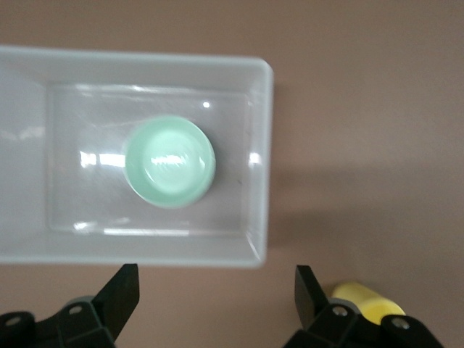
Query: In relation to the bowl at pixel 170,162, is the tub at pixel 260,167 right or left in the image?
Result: right
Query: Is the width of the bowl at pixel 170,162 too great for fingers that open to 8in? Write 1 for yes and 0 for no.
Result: 0
